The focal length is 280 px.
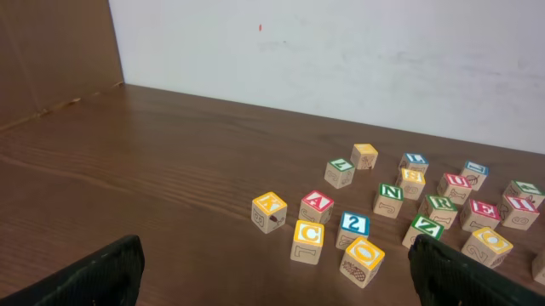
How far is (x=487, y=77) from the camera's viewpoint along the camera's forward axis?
1.666 ft

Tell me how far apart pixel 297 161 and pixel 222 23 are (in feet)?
1.119

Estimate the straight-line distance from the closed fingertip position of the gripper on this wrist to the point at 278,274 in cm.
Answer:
19.9

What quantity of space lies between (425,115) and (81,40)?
73.4 centimetres

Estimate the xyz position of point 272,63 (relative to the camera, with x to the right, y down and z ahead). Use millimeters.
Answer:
(-6, -192, 590)

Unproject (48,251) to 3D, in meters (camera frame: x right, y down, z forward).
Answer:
(-0.227, 0.098, 0.274)

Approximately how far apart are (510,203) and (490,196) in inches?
2.45

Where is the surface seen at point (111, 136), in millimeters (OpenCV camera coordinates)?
(-281, -29, 475)

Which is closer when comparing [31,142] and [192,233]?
[192,233]

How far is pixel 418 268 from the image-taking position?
9.1 cm

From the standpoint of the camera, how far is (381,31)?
0.511 metres

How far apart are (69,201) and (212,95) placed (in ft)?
1.299

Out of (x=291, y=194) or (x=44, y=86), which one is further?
(x=44, y=86)

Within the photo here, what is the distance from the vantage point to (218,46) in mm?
601

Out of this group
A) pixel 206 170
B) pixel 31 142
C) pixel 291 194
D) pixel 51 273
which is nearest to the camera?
pixel 51 273

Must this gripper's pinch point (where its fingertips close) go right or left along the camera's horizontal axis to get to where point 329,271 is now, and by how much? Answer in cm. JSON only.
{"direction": "right", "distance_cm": 5.7}

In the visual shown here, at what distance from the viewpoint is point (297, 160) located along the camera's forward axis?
1.491 feet

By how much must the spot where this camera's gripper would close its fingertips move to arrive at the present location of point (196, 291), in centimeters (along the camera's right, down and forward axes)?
(-7.1, 9.4, 15.7)

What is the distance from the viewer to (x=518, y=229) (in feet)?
1.166

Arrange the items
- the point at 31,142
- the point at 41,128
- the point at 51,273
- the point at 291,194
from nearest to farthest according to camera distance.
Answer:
1. the point at 51,273
2. the point at 291,194
3. the point at 31,142
4. the point at 41,128

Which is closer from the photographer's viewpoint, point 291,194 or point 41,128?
point 291,194

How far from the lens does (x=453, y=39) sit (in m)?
0.491

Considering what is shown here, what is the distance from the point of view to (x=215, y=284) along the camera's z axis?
26.0cm

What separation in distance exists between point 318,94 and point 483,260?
1.349ft

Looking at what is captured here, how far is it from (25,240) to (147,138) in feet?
0.757

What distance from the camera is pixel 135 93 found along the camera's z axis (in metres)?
0.654

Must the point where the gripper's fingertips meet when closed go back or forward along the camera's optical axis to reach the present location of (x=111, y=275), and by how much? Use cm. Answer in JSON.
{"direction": "back", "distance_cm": 1.8}
